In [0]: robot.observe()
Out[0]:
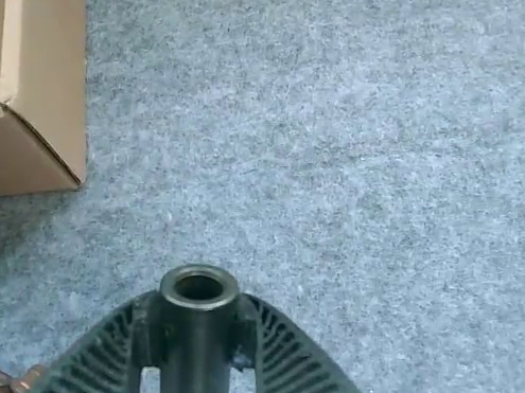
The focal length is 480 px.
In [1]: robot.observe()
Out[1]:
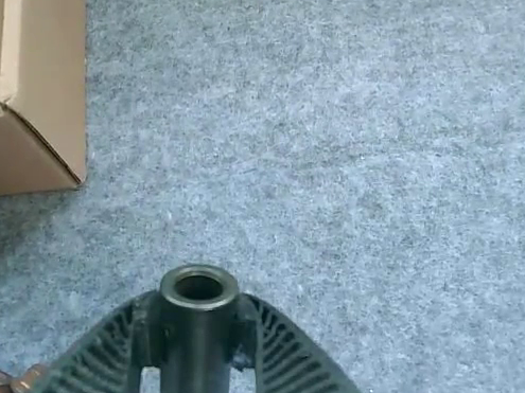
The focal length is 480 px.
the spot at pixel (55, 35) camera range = 19.0cm
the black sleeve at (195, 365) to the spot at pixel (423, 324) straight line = 10.7cm
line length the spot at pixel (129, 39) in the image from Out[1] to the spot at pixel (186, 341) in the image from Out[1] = 17.5cm
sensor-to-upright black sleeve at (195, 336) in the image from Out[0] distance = 10.8cm
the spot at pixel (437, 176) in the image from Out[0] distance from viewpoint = 20.9cm
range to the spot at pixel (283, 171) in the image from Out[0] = 21.0cm
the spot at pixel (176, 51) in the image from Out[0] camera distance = 23.4cm
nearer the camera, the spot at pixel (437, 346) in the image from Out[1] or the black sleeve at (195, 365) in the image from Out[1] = the black sleeve at (195, 365) in the image from Out[1]
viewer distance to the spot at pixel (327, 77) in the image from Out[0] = 22.8cm
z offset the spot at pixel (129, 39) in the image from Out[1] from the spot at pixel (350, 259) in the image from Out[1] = 4.1cm
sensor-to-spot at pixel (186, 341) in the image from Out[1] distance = 10.9cm
